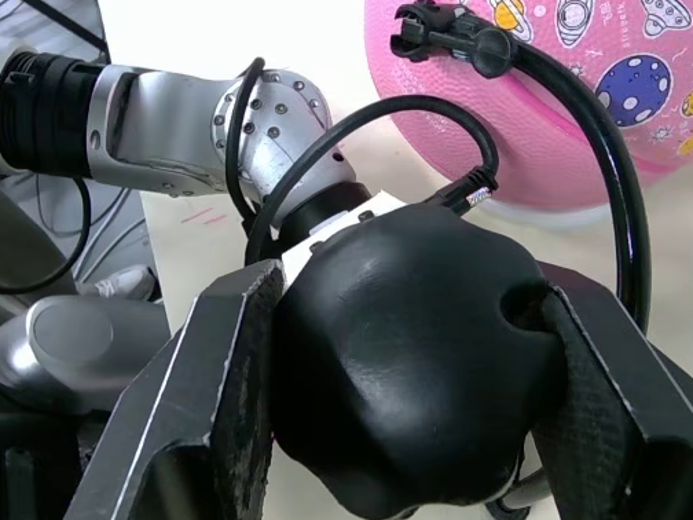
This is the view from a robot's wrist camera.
So how far away from us is the thin black hose located at [608, 142] in this picture, in centimetres? Format: JSON
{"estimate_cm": 13.9}
In terms of depth, which comes first from the camera: pixel [642, 354] or pixel [528, 116]? Format: JSON
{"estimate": "pixel [642, 354]"}
What's the camera's distance to pixel [549, 409], in centimetres? Format: JSON
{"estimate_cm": 7.5}
farther from camera: pixel [582, 62] than pixel [450, 483]? Format: JSON
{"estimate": true}
In three-dimensional space, how far apart are pixel [549, 409] and the thin black hose located at [608, 142], in centimetres? Format: JSON
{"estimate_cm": 9.1}
Estimate the distance that separates pixel [587, 315] and pixel [528, 116]. Use centimetres. Format: JSON
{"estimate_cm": 13.9}
For this image, determine the depth of pixel [480, 292]. Use centimetres. Format: JSON
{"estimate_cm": 7.6}
